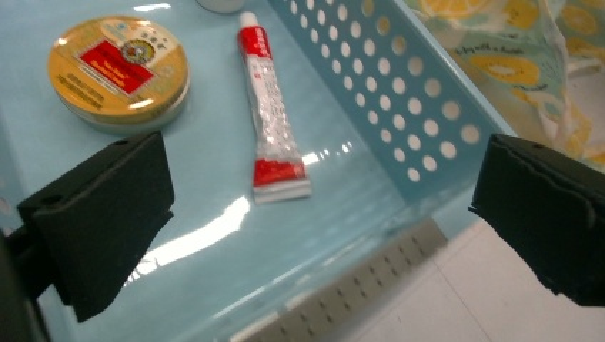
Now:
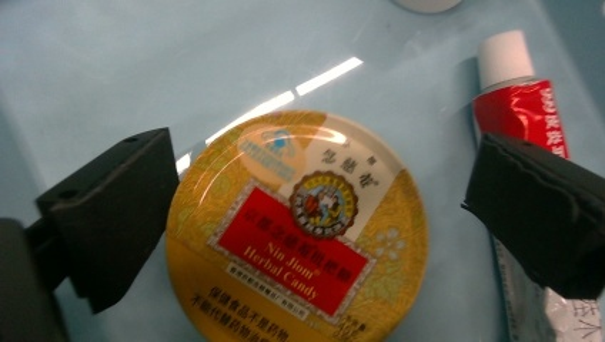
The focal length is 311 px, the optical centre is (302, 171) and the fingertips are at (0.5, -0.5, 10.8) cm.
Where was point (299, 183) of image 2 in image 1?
[127, 42]
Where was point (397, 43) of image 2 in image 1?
[204, 22]
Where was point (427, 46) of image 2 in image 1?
[220, 25]
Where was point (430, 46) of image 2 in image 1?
[221, 25]
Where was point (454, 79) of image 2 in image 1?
[233, 39]
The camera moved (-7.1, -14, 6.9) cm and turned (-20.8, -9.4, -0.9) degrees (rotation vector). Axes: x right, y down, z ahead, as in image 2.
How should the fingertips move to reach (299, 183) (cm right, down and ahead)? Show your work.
In image 1: (127, 42)
Lens distortion: small
With the camera's turn undone = (127, 42) rotated by (20.8, 9.4, 0.9) degrees = (158, -105)
Disparity in y = -105 - 183 = -288 px
Pixels from centre = -105 - 171 = -276 px
Depth = (focal length · move down - pixels from centre · move ahead) / disparity = (311 · (-14) - (-276) · 6.9) / (-288) = (-4354 - (-1904.4)) / (-288) = -2449.6 / (-288) = 8.5 cm
Right of the camera = (x - centre x) · depth / focal length = (299 - 302) · 8.5 / 311 = -0.1 cm
Down from the camera = (y - centre y) · depth / focal length = (183 - 171) · 8.5 / 311 = 0.3 cm
Offset = (right, down, depth) - fingertips = (-0.1, 0.3, 8.5) - (0.5, -0.5, 10.8) = (-0.6, 0.8, -2.3) cm
Is that point where the fingertips would close? yes
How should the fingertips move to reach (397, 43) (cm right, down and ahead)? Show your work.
In image 1: (204, 22)
Lens distortion: small
With the camera's turn undone = (204, 22) rotated by (20.8, 9.4, 0.9) degrees = (242, -145)
Disparity in y = -145 - 43 = -188 px
Pixels from centre = -145 - 171 = -316 px
Depth = (focal length · move down - pixels from centre · move ahead) / disparity = (311 · (-14) - (-316) · 6.9) / (-188) = (-4354 - (-2180.4)) / (-188) = -2173.6 / (-188) = 11.6 cm
Right of the camera = (x - centre x) · depth / focal length = (397 - 302) · 11.6 / 311 = 3.5 cm
Down from the camera = (y - centre y) · depth / focal length = (43 - 171) · 11.6 / 311 = -4.8 cm
Offset = (right, down, depth) - fingertips = (3.5, -4.8, 11.6) - (0.5, -0.5, 10.8) = (3.0, -4.3, 0.8) cm
Is that point where the fingertips would close? no
